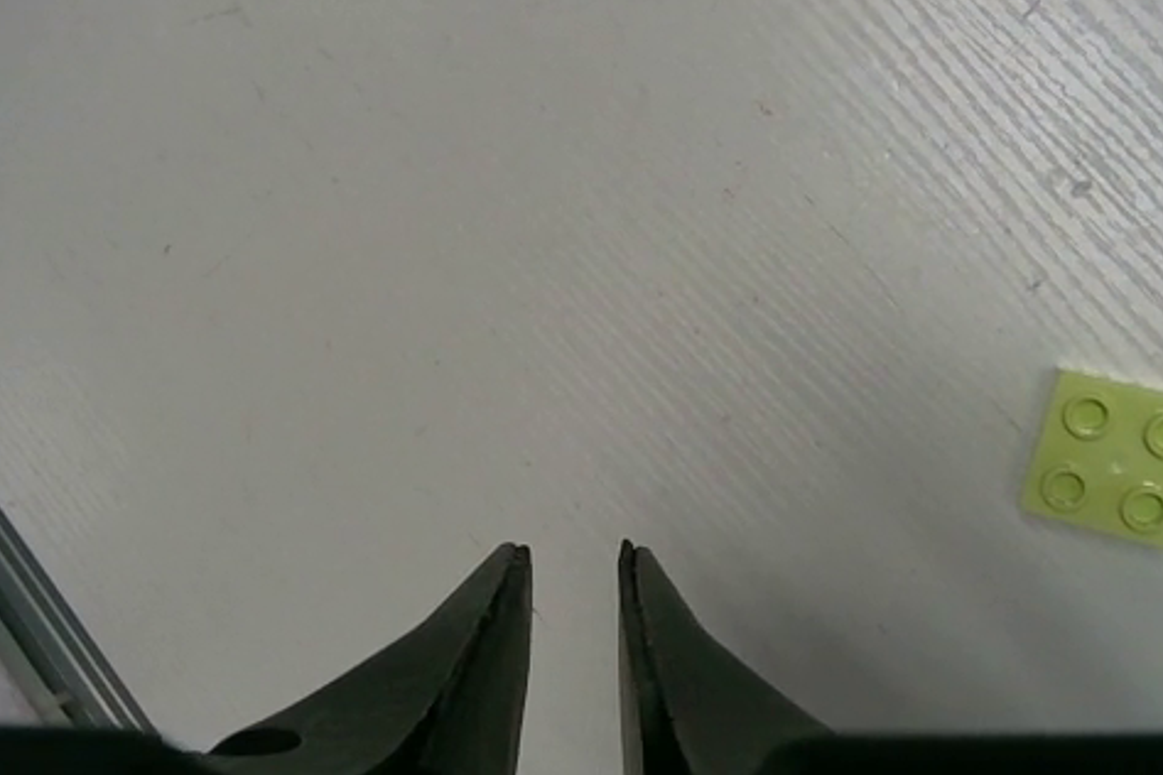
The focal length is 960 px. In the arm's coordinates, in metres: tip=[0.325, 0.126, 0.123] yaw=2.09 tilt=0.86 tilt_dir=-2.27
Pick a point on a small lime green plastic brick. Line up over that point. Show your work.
Small lime green plastic brick: at (1117, 469)
Where the gripper would land: (747, 489)
Gap right in the image ≈ 0.084 m
Gap up in the image ≈ 0.011 m
Image right, in the arm's axes = (cos(yaw), sin(yaw)) = (cos(2.09), sin(2.09)) = (-0.496, 0.868)
Image up, in the arm's axes = (-sin(yaw), cos(yaw)) = (-0.868, -0.496)
Move = gap right × image right + gap up × image up = 0.084 × (-0.496, 0.868) + 0.011 × (-0.868, -0.496) = (-0.051, 0.067) m
New position = tip + move = (0.325, 0.126) + (-0.051, 0.067) = (0.274, 0.193) m
Length of the move = √((-0.051)² + 0.067²) = 0.084 m
Already lined up (within 0.02 m)? 0.084 ≥ 0.02, so no
